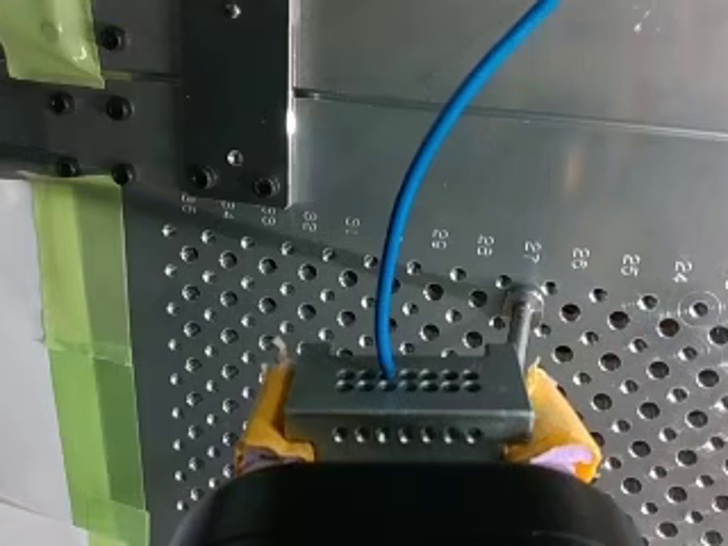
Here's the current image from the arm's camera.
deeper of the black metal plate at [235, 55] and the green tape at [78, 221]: green tape
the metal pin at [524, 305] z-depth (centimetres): 29.2
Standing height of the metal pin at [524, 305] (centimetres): 4.7
